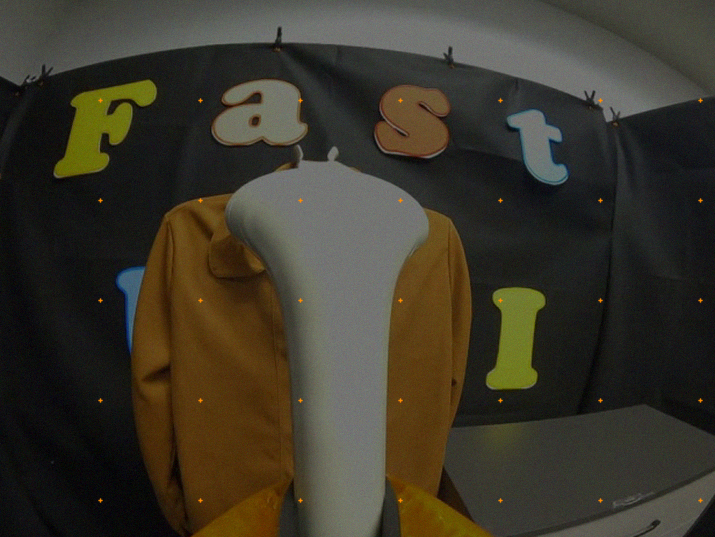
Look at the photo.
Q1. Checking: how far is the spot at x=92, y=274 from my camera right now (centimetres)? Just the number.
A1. 73.2

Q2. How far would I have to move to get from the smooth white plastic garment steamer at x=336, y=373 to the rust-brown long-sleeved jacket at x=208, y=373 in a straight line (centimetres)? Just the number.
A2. 34.5

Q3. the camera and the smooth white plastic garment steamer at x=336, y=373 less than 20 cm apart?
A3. Yes

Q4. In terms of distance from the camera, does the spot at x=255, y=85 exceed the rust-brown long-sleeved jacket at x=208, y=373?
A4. Yes

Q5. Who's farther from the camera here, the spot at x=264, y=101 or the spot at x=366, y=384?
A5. spot at x=264, y=101

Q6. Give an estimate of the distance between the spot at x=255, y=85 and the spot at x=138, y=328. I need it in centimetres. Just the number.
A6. 76.7

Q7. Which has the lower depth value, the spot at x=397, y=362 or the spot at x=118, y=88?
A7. spot at x=397, y=362

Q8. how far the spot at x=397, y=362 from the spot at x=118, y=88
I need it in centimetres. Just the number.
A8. 104.8

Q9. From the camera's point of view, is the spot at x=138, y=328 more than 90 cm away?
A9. No

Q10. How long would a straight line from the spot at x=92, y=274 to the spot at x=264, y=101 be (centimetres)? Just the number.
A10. 62.9

